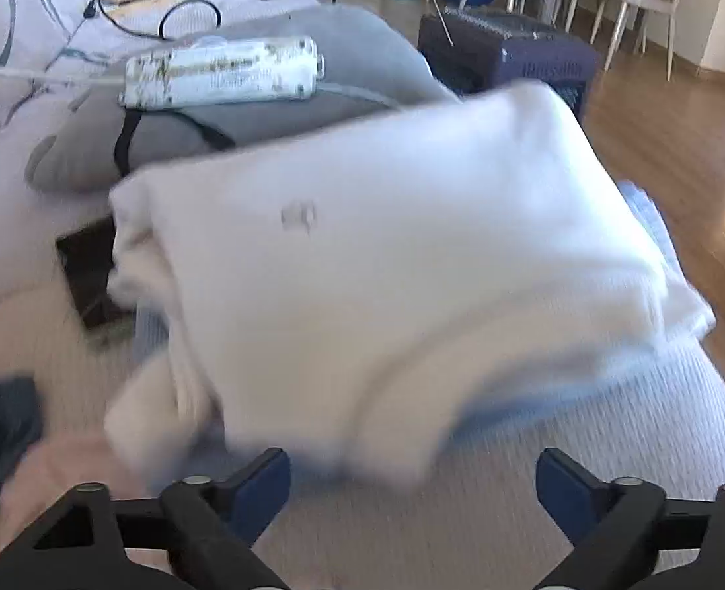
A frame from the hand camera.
pixel (142, 122) camera distance (inches) ... 15
more distant of the white power strip located at (222, 73) / the white garment located at (399, 267) ... white power strip
measured depth of pixel (681, 172) (inches) ... 52
